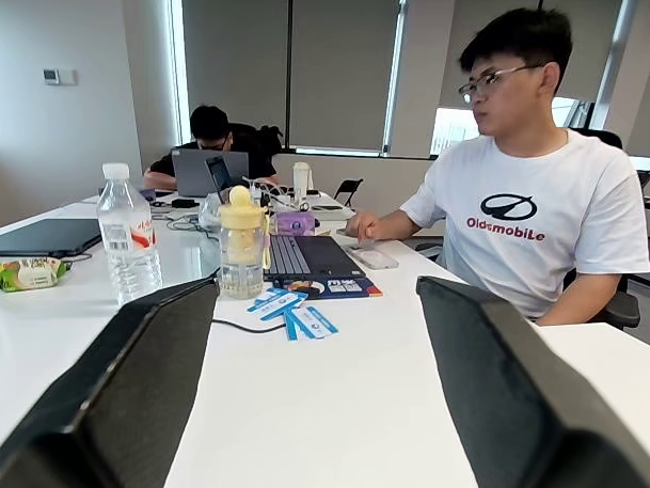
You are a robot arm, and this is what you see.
Say which is nearer to the lens: point (601, 152) or point (157, 422).
1. point (157, 422)
2. point (601, 152)
Answer: 1.
So how much further back is point (3, 278) than point (124, 477), then?
1. 27.1 cm
2. 181.6 cm
3. 51.0 cm
4. 96.3 cm
Answer: 3.
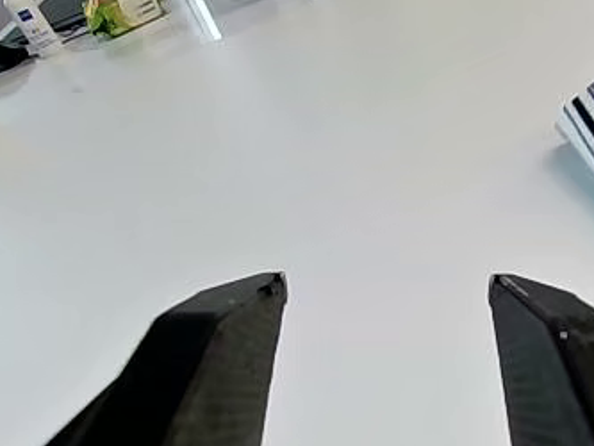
Say which is nearer to the lens: point (175, 430) or point (391, 363).
1. point (175, 430)
2. point (391, 363)
Answer: 1.
So how much further back is point (57, 63) than point (569, 239), then?
1. 37.2 cm
2. 82.5 cm
3. 55.4 cm
4. 25.0 cm
Answer: 3.
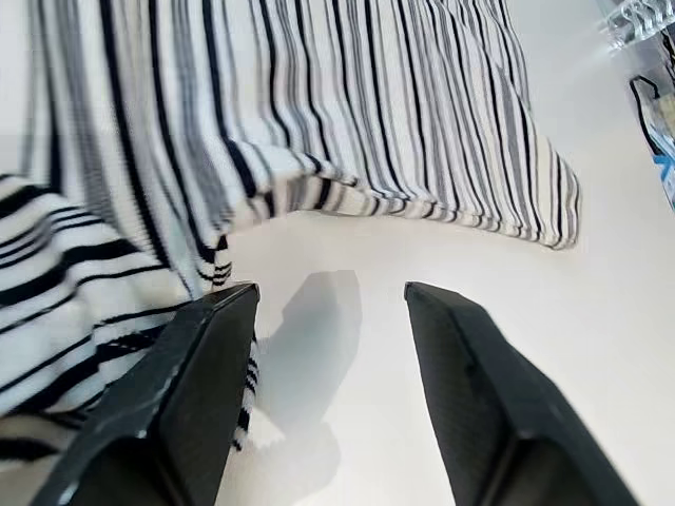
Say which is nearer to the lens: point (465, 228) or point (97, 283).
1. point (465, 228)
2. point (97, 283)
Answer: 2.
So how much further back is point (334, 335) than point (96, 205), then?
1. 4.1 cm
2. 1.8 cm
3. 2.7 cm
4. 6.2 cm
Answer: 1.
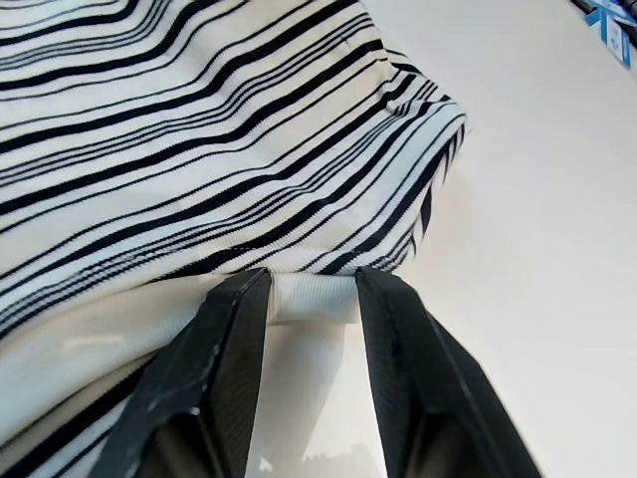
Say which is nearer to the lens: point (256, 81) or point (391, 85).
1. point (391, 85)
2. point (256, 81)
Answer: 2.
So how much further back is point (456, 123) than point (508, 419), then?
1. 3.6 cm
2. 13.2 cm
3. 5.5 cm
4. 8.5 cm
Answer: 4.
